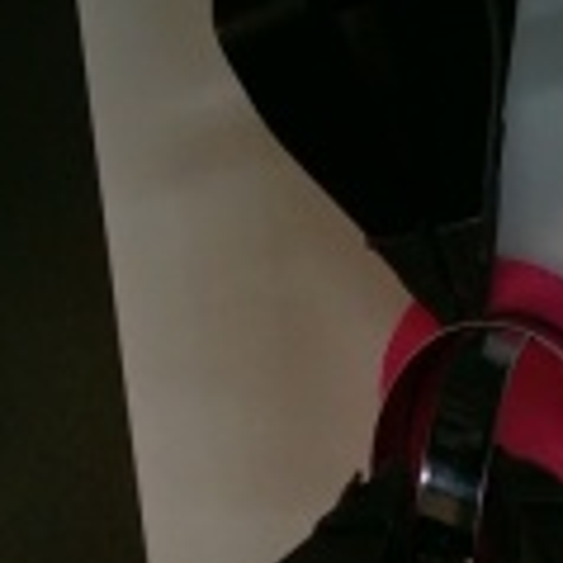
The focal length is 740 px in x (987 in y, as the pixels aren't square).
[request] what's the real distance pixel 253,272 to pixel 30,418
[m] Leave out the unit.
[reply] 0.096
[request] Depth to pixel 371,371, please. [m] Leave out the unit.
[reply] 0.213
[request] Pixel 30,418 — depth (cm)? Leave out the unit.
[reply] 27.0
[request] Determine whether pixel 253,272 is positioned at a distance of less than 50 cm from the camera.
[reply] yep
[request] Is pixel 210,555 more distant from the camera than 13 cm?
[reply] yep
